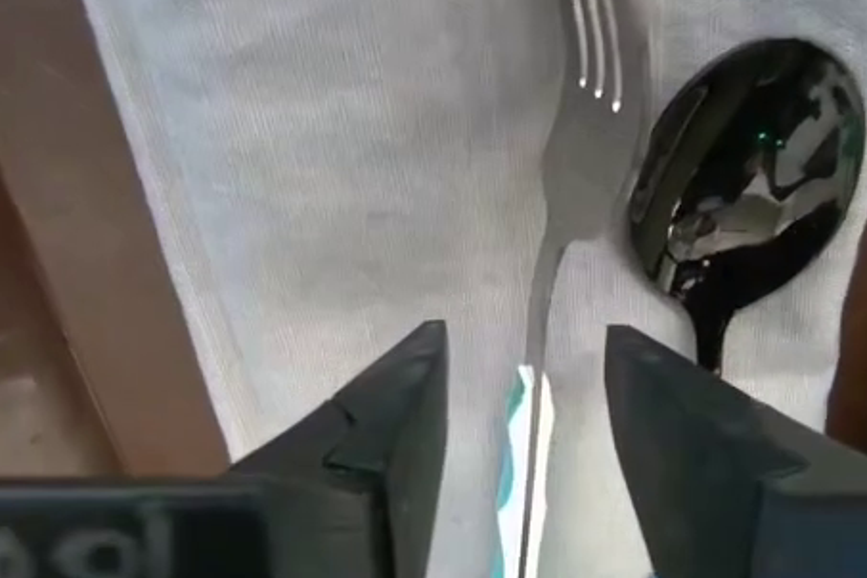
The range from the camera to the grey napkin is 10 cm.
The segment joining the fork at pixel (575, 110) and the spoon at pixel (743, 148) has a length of 3 cm.
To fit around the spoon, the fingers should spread 5 cm.
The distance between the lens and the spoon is 10 cm.
